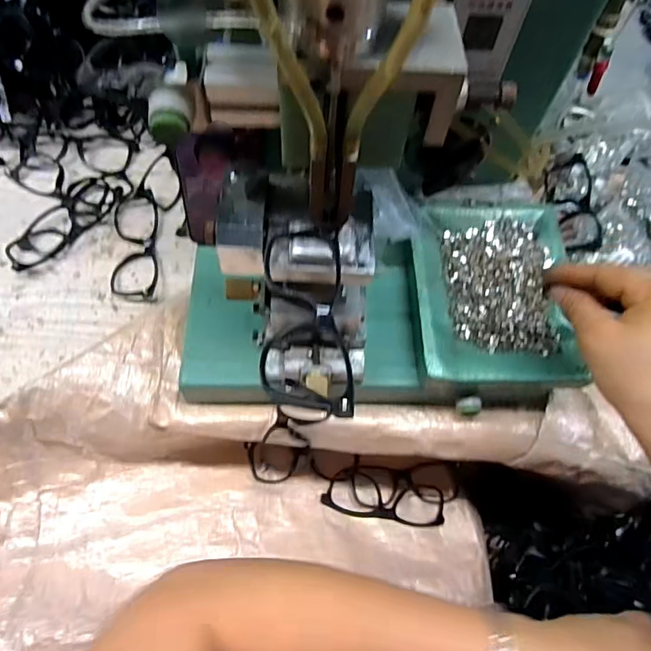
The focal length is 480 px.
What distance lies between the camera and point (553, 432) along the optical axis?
0.48m

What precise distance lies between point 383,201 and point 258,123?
0.609 ft

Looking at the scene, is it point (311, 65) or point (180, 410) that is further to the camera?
point (180, 410)

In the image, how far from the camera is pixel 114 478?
54.5cm

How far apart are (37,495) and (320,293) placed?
0.40 metres

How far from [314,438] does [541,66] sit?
1.228 feet

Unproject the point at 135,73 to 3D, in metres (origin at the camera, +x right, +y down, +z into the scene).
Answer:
(-0.104, -0.138, 0.262)

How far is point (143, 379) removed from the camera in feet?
1.55

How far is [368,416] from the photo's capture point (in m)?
0.47

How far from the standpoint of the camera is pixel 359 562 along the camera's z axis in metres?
0.52

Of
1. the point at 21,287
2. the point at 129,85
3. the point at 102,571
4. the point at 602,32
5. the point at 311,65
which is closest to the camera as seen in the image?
the point at 311,65

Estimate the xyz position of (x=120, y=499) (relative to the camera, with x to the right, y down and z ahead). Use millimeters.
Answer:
(-232, 197, 541)

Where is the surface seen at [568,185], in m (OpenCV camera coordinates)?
(0.321, -0.184, 0.630)

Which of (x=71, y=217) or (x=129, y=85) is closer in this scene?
(x=129, y=85)

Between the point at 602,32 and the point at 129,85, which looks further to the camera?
the point at 602,32

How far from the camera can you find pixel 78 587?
45.6cm

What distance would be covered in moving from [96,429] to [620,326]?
0.46 m

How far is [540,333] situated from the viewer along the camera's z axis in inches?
17.78

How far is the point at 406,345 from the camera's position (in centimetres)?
47.6

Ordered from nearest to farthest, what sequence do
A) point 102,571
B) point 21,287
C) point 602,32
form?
point 602,32, point 102,571, point 21,287

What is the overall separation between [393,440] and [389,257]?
18.9 centimetres

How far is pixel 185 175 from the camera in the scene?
1.439 feet

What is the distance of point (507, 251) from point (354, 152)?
28.9 cm
